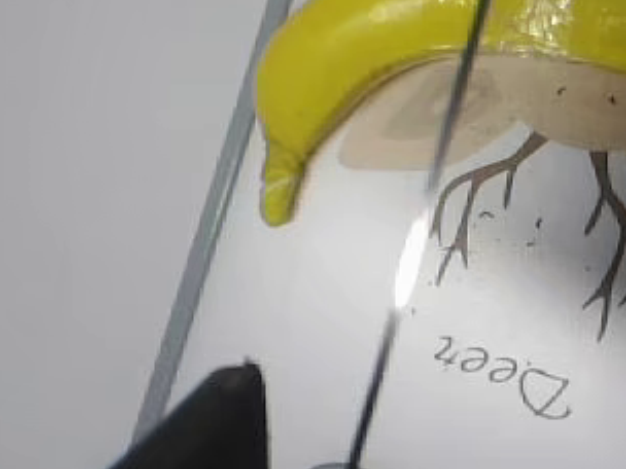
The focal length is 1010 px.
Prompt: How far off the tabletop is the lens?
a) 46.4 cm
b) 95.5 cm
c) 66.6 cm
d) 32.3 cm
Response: d

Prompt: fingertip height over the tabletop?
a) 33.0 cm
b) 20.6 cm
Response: b

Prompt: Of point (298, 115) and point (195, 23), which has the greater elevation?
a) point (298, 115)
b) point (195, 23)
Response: a

